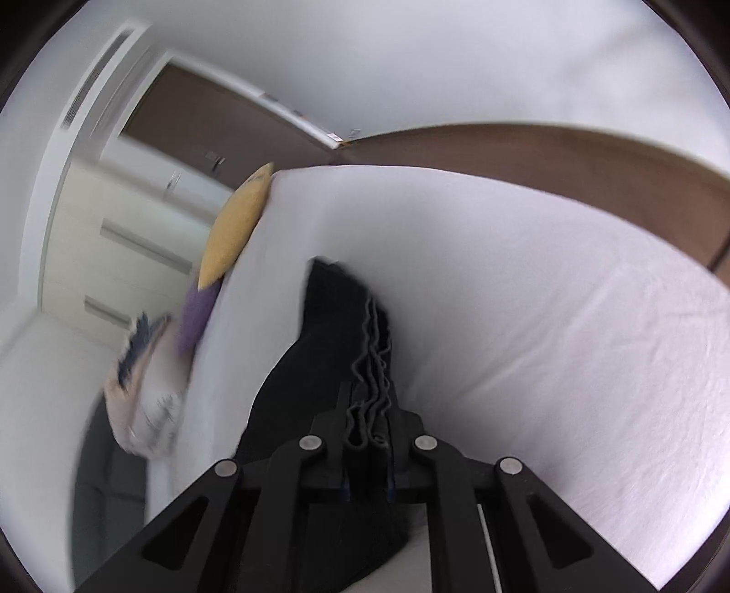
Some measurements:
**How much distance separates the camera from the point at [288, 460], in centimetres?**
6.8

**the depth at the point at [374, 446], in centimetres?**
7.9

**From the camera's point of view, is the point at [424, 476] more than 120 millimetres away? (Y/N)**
N

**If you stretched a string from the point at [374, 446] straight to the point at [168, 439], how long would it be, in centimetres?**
144.1

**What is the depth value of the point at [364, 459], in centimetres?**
7.9

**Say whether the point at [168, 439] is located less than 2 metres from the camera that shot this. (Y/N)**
Y

